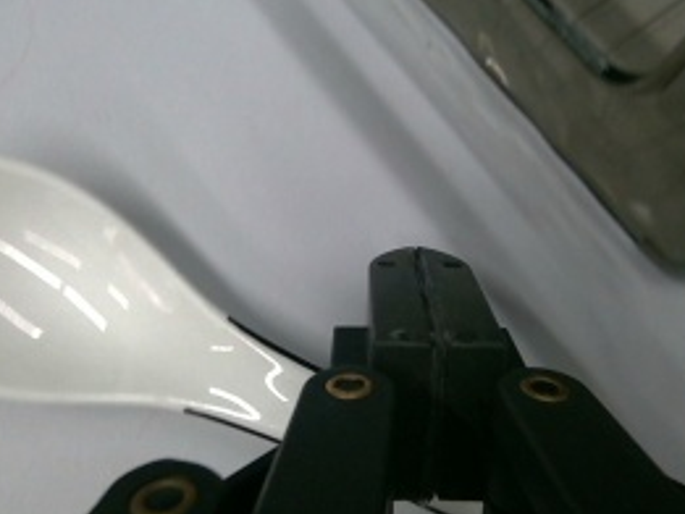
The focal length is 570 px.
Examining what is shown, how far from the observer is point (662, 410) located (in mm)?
107

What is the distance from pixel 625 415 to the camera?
108 mm

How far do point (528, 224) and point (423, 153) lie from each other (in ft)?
0.087

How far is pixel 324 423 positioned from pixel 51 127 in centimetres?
10.3

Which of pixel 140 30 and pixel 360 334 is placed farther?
pixel 140 30

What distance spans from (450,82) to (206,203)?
0.059m

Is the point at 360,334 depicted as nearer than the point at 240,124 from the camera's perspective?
Yes

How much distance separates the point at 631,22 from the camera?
0.411 ft

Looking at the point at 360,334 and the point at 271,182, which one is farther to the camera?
the point at 271,182

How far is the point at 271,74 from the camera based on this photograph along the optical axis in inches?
5.02

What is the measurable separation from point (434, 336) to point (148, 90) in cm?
9.0

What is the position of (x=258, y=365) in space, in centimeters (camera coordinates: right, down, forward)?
(-1.6, 2.1, 11.2)

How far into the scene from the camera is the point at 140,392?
11.3 centimetres

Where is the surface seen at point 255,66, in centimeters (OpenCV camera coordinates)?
(-1.9, -4.3, 12.8)

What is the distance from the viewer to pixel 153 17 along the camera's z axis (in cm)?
13.3

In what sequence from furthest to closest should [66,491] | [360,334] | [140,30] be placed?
[140,30], [66,491], [360,334]

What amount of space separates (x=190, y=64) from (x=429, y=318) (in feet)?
0.280

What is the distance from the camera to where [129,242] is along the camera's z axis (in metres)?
0.114

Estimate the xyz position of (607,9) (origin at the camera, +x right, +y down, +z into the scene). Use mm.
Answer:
(60, -56, 126)

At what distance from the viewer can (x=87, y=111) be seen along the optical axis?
0.422ft

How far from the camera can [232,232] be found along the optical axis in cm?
12.0

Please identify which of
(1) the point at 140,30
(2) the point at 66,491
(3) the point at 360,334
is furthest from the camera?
(1) the point at 140,30
